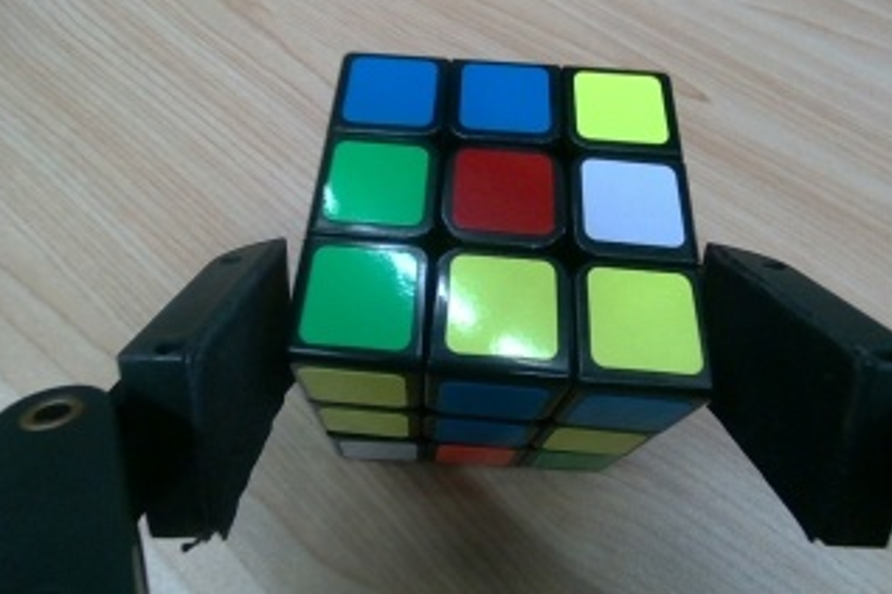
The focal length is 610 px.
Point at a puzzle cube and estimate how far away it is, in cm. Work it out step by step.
Location: (499, 336)
Edges: (301, 253), (694, 273)
Size in the image = √((694 − 301)² + (273 − 253)²) = 394 px
Actual size ≈ 4.8 cm
Distance from the camera = focal length × actual size ÷ size in the image = 610 × 4.8 ÷ 394 = 7.4 cm
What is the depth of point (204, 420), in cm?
6.7
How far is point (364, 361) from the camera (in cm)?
7.0
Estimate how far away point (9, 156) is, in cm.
16.1
